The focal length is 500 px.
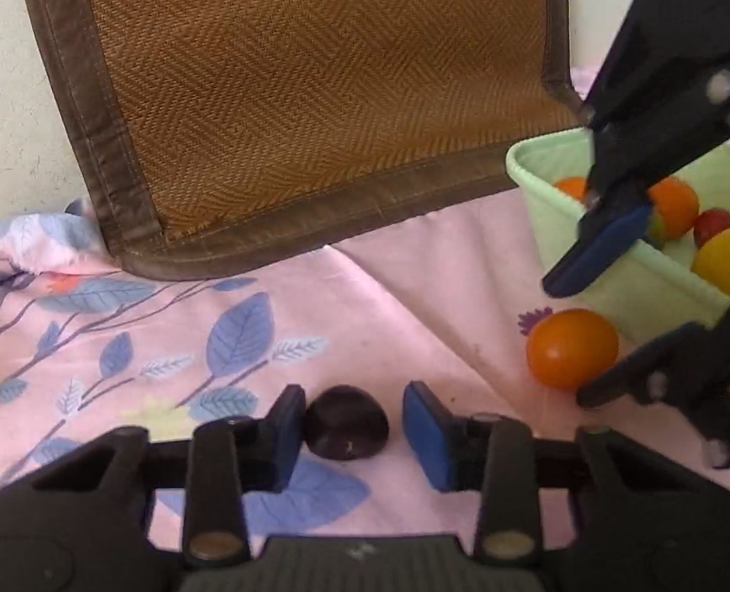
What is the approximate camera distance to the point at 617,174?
12.6cm

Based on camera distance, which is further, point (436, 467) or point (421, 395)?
point (421, 395)

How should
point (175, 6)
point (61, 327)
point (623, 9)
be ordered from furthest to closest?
point (623, 9) > point (175, 6) > point (61, 327)

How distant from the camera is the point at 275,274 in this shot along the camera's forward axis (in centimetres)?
24.2

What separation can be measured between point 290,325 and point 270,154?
145mm

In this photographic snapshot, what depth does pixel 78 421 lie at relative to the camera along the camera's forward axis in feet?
0.54

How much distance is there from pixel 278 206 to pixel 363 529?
189 millimetres

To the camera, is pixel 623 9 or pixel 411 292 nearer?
pixel 411 292

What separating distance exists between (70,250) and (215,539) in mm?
247

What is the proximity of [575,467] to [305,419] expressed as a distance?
8.4 centimetres

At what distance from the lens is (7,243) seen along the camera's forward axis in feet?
0.79

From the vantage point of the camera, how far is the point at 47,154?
256 millimetres

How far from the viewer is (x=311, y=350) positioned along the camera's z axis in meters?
0.20

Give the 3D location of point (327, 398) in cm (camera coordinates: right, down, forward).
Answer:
(-1.1, 3.1, 15.0)

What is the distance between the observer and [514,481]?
78mm

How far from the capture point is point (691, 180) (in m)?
0.26

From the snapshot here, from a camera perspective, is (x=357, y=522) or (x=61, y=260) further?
(x=61, y=260)

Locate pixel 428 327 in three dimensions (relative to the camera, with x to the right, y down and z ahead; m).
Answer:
(0.026, 0.013, 0.201)

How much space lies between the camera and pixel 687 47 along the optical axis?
0.09m

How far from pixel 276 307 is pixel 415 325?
6.5 centimetres

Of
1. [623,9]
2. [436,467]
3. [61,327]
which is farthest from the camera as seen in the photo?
[623,9]

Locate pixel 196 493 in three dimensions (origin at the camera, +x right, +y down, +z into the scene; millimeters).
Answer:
(-28, 33, 75)

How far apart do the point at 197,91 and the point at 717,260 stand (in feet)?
0.94
